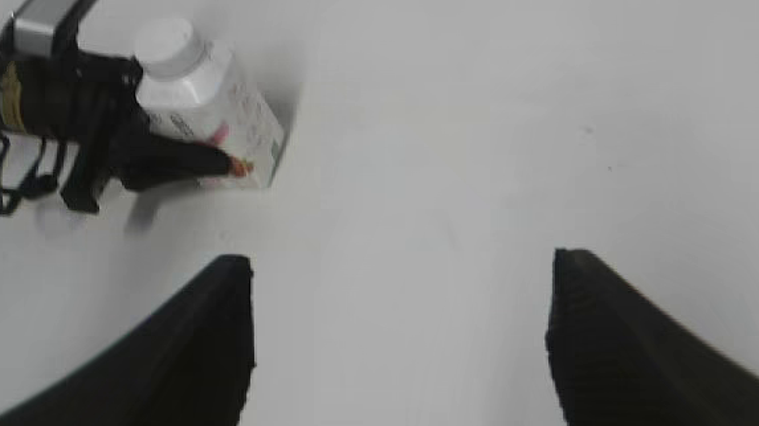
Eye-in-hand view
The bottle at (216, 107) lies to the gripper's left.
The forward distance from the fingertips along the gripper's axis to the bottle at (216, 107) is 11.4 inches.
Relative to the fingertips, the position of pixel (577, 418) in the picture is lower.
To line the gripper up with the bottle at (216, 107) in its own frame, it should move 4.4 inches left and 2.5 inches down.
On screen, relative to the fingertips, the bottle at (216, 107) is higher.
